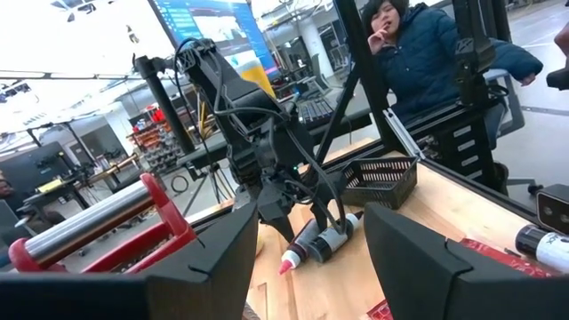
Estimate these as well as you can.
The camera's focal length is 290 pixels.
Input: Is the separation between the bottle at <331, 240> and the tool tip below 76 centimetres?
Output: yes
